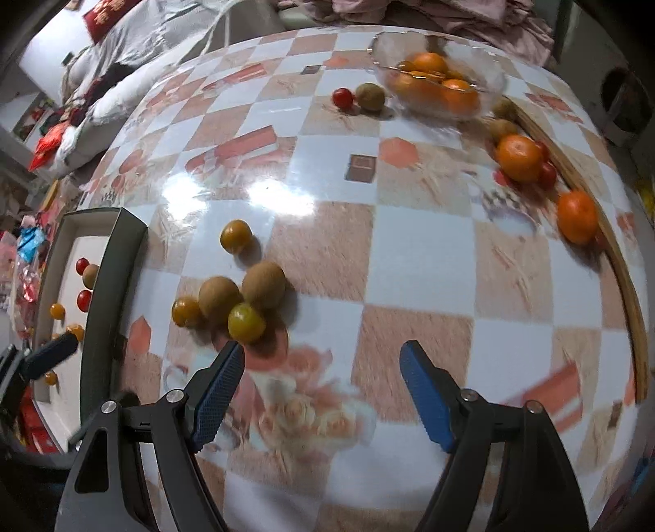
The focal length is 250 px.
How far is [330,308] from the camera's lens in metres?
0.141

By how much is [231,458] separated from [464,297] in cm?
17.6

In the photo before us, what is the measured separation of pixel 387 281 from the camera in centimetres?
14.0

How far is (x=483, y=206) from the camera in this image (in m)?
0.140

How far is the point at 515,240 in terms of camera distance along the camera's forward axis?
0.130 meters

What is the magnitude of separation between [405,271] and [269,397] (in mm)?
107

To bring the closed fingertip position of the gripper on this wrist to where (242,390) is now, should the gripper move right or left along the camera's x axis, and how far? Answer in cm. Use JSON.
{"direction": "left", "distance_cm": 4.9}

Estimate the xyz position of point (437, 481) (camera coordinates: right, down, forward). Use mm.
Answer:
(68, 119, 100)

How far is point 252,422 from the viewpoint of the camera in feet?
0.429

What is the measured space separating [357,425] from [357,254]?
0.324ft

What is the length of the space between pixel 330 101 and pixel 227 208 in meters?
0.137

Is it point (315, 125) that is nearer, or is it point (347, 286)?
point (347, 286)

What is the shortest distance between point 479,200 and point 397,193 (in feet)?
0.194

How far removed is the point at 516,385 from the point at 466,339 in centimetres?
4.8

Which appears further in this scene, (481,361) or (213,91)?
(213,91)

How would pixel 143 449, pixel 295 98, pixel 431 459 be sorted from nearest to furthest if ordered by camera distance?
pixel 431 459 → pixel 143 449 → pixel 295 98

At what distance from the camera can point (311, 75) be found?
212 mm

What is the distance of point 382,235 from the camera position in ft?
0.484

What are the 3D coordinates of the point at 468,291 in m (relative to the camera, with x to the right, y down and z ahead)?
(0.085, 0.007, 0.129)

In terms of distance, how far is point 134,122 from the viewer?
28.4cm

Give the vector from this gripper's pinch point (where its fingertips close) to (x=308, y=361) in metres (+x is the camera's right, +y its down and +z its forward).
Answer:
(-0.008, 0.009, 0.006)

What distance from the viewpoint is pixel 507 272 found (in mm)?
126

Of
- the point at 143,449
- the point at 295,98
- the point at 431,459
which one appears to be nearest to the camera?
the point at 431,459

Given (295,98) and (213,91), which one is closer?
(295,98)

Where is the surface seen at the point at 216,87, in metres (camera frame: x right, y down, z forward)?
(-0.142, -0.261, 0.246)

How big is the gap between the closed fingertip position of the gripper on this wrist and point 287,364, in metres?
0.025

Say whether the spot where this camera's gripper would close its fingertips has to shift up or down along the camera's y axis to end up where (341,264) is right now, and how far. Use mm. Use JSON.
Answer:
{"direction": "up", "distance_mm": 45}
